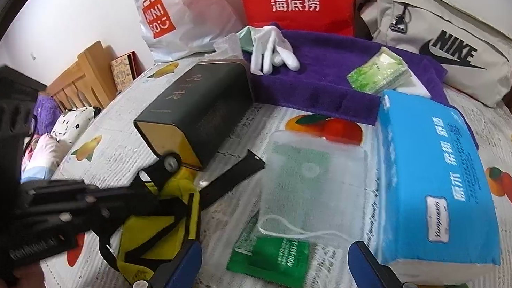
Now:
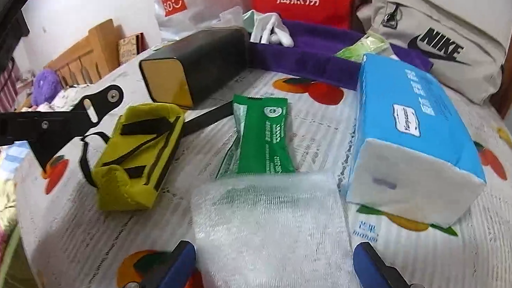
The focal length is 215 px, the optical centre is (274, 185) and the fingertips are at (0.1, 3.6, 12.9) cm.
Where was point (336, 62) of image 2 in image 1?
[352, 97]
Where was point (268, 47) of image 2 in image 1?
[273, 80]
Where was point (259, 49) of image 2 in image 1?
[264, 84]
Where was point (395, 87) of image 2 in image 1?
[425, 155]
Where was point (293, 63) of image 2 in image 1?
[305, 100]
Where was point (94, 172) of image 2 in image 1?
[120, 266]
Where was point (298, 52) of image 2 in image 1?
[309, 86]
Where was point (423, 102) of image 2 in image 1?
[455, 180]
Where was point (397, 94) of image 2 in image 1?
[428, 169]
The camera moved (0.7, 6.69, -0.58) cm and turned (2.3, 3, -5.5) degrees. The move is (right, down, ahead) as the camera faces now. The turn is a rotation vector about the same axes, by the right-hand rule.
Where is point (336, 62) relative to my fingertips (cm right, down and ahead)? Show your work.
In image 1: (352, 97)
Lens distortion: too large to triangulate
Depth by eye ≈ 21.2 cm
Right of the camera ≈ 7.1 cm
Down from the camera ≈ -14.3 cm
Offset = (right, down, depth) - fingertips = (7.1, -14.3, 21.2) - (0.1, 3.6, 12.9) = (7.0, -17.9, 8.3) cm
Is that point where the fingertips would close? no
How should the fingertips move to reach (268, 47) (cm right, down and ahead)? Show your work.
In image 1: (273, 80)
Lens distortion: too large to triangulate
Depth by eye ≈ 23.4 cm
Right of the camera ≈ -0.9 cm
Down from the camera ≈ -17.7 cm
Offset = (right, down, depth) - fingertips = (-0.9, -17.7, 23.4) - (0.1, 3.6, 12.9) = (-1.0, -21.3, 10.5) cm
Is that point where the fingertips would close? no
